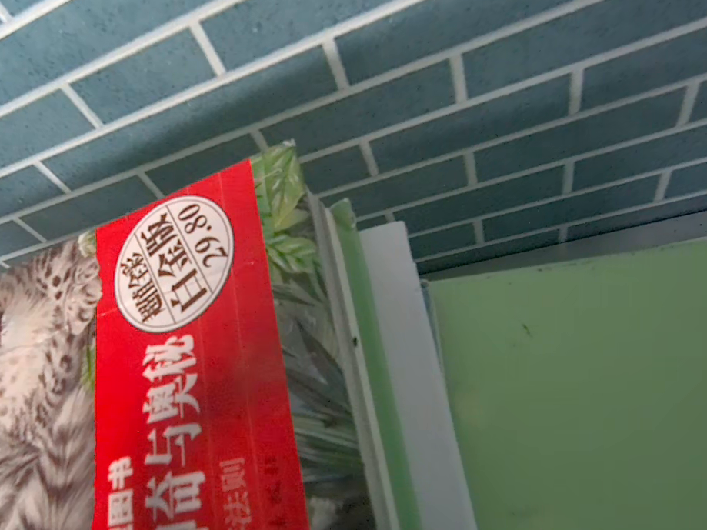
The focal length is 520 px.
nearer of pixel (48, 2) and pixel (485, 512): Pixel (485, 512).
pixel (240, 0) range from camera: 272 millimeters.
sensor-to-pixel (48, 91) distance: 291 millimeters.
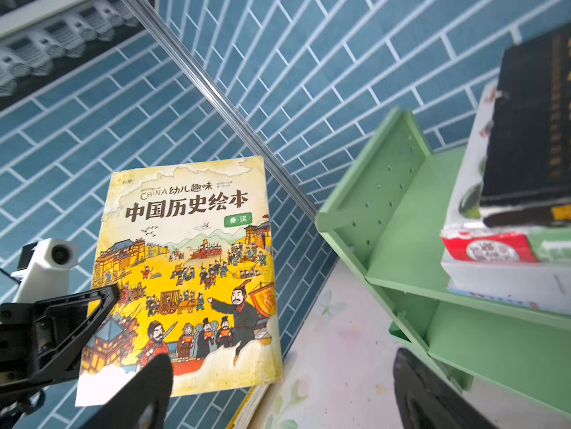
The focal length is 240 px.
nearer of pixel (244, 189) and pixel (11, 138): Pixel (244, 189).
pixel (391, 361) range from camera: 464 millimeters.
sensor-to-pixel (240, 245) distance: 228 millimeters.
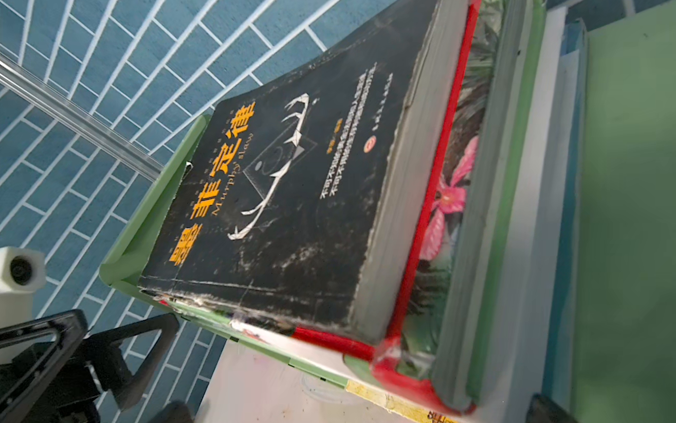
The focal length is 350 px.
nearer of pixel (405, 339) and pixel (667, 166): Pixel (405, 339).
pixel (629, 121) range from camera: 149 millimeters.
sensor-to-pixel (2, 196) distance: 645 millimeters.
